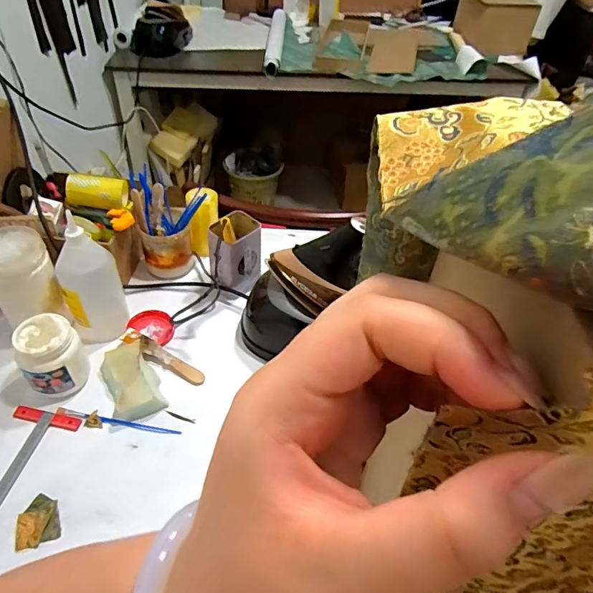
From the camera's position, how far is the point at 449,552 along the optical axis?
101 millimetres

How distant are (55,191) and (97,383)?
367mm

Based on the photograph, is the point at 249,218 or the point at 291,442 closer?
the point at 291,442

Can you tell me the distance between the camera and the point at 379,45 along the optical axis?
1.645 meters

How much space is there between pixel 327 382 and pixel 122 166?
176.9 centimetres

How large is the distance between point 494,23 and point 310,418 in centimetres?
193.8

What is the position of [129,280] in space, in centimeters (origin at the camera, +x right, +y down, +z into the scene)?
(-28.0, -2.4, 74.5)

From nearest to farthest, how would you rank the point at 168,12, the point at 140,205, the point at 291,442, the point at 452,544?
the point at 452,544 < the point at 291,442 < the point at 140,205 < the point at 168,12

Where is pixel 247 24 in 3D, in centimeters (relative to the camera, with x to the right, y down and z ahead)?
(-19.6, -105.0, 182.4)

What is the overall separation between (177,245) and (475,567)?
2.259 ft

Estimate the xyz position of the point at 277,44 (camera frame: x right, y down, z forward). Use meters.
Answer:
(-0.069, -0.842, 1.587)

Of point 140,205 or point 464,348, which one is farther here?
point 140,205

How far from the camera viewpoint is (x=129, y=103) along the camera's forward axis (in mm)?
1519

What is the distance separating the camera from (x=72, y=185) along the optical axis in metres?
0.743

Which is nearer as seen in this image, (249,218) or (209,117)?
(249,218)

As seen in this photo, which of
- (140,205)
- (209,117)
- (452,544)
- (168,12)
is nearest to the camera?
(452,544)

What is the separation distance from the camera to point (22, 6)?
104.3cm

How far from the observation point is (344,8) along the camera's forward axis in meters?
2.010

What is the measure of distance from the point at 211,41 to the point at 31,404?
5.089ft

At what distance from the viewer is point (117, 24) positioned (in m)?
1.610

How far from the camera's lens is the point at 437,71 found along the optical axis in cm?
155.3

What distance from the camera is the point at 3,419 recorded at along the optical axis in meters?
0.550

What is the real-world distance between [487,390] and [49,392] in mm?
587
